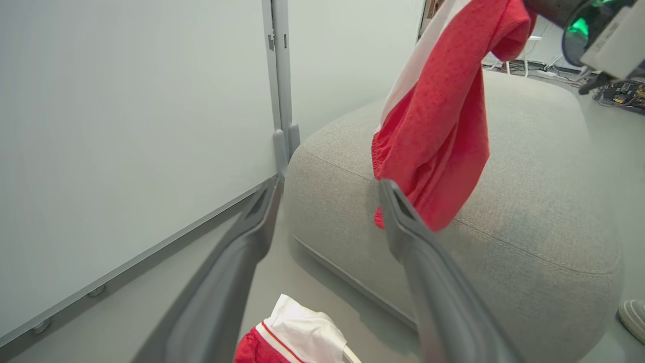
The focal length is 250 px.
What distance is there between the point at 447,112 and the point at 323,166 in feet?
0.896

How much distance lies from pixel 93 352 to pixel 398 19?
4.940ft

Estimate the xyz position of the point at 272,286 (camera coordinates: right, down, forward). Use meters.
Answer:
(-0.125, 0.281, 0.594)

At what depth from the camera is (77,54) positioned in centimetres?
37.1

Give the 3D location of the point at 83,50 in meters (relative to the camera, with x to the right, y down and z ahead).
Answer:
(-0.390, -0.197, 0.375)

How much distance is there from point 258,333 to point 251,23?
25.75 inches

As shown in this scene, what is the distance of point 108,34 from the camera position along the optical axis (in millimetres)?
394

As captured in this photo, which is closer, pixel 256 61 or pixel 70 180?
pixel 70 180

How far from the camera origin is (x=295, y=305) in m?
0.394

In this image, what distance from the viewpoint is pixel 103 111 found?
1.397 ft

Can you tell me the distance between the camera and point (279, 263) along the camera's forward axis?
650 millimetres

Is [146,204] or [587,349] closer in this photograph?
[587,349]

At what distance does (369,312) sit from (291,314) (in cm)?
24.5

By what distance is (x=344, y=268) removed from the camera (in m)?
0.501

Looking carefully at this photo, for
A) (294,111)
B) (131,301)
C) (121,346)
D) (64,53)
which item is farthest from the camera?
(294,111)

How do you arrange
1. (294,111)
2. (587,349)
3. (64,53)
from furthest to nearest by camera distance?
(294,111), (64,53), (587,349)

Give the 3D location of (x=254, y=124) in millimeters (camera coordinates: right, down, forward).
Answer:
(-200, -139, 715)

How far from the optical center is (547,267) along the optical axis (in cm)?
29.0

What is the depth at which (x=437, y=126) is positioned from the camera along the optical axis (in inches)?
8.99

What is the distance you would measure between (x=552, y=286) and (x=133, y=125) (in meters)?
0.720

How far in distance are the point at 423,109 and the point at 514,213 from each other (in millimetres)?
229

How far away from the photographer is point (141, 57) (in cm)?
44.5

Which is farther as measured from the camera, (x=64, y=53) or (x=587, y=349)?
(x=64, y=53)
